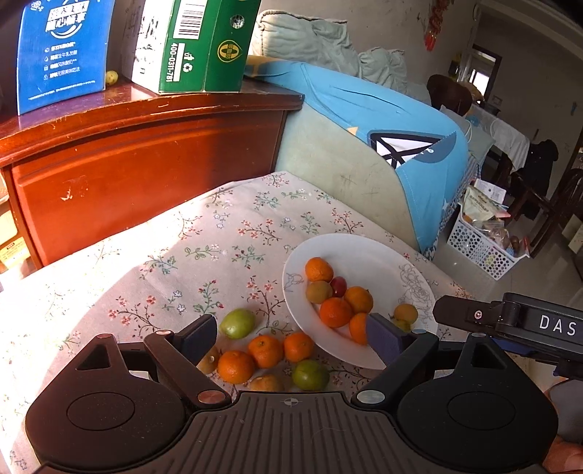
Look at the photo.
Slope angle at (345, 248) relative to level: 16 degrees
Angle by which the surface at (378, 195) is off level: 88 degrees
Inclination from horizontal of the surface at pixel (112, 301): 0 degrees
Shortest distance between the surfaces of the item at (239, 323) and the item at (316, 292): 64 millimeters
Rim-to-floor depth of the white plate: 12 millimeters
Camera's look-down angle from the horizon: 39 degrees
